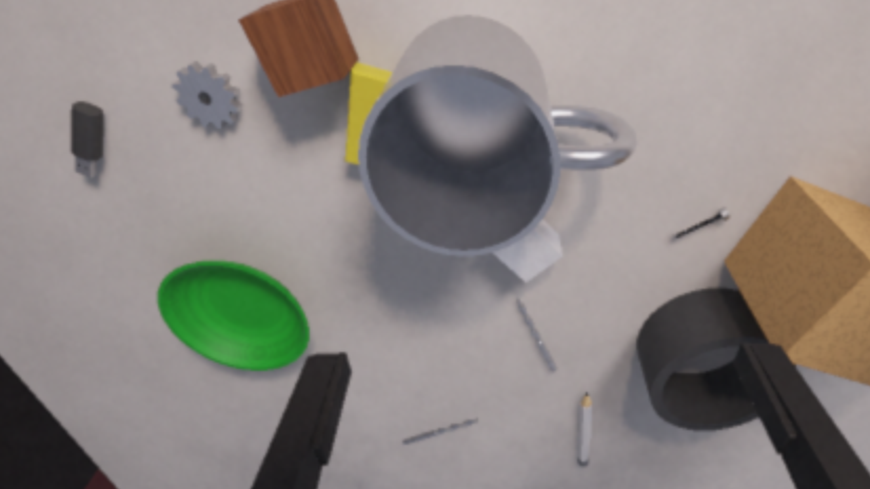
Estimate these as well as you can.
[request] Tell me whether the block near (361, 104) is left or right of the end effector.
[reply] That's left.
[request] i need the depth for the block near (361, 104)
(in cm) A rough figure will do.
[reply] The block near (361, 104) sits about 25 centimetres away.
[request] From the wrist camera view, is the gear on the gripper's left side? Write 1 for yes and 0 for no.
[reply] 1
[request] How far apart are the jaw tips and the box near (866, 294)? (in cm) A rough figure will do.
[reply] Around 20 centimetres, I'd say.
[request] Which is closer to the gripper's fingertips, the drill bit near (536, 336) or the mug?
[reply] Looks like the mug.
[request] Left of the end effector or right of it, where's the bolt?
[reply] Right, no doubt.
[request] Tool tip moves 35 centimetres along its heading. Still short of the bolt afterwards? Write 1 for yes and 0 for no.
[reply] 0
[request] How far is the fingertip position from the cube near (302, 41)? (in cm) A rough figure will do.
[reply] Looks like 19 centimetres.
